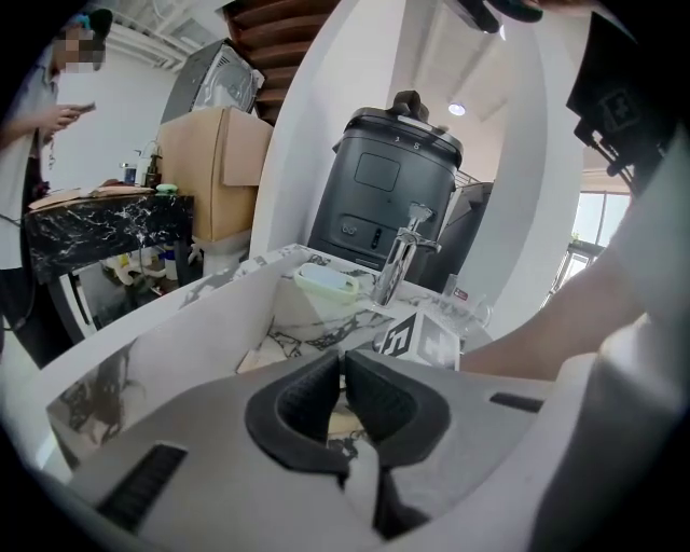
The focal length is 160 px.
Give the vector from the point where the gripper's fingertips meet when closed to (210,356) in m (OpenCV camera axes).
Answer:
(-0.163, 0.044, 0.035)

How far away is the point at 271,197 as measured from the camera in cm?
57.5

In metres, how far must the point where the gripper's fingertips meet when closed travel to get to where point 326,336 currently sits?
0.23

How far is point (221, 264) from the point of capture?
807 millimetres

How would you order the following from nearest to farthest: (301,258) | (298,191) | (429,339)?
(429,339)
(301,258)
(298,191)

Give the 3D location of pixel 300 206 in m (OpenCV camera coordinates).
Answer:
(-0.223, -0.339, 0.785)

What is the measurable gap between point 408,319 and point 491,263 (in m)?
0.44

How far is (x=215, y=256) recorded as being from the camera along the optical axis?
0.77 meters

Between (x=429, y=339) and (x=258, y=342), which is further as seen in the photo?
(x=258, y=342)

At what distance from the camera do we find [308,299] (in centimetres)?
29.3

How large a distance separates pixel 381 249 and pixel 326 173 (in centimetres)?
64.9

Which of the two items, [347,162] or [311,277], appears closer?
[311,277]

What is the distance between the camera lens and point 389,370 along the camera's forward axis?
7.5cm

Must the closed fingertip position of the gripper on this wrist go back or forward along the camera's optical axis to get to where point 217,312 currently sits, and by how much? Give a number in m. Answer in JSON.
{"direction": "forward", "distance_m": 0.037}

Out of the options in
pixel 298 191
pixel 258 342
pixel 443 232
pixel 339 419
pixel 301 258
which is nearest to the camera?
pixel 339 419

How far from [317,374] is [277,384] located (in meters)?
0.02

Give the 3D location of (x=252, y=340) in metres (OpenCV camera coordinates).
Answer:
(-0.160, 0.119, 0.252)

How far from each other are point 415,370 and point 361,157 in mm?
690

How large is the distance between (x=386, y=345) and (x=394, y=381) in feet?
0.38

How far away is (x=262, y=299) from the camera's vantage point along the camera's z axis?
251 millimetres

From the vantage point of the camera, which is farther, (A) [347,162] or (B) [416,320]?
(A) [347,162]

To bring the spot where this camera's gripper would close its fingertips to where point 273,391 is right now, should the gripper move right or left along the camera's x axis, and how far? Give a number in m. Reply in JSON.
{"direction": "left", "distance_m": 0.038}

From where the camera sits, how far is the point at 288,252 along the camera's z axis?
303 mm

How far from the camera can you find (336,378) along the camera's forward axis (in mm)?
96

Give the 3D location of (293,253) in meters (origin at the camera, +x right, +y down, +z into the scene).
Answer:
(-0.100, -0.037, 0.317)

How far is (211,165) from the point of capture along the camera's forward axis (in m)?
0.37

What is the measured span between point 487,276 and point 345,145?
707mm
